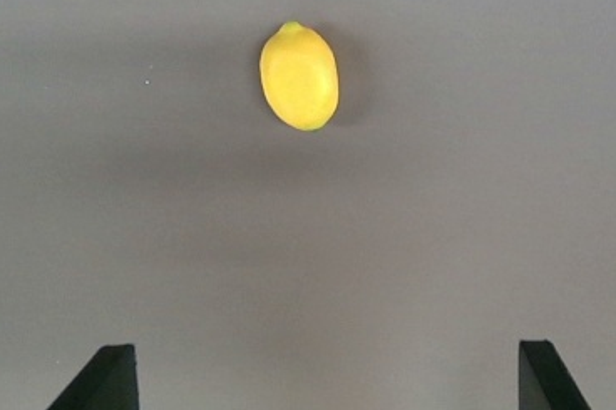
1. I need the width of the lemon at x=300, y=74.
Just about 6.4 centimetres.
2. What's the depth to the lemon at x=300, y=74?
Maybe 51.1 centimetres.
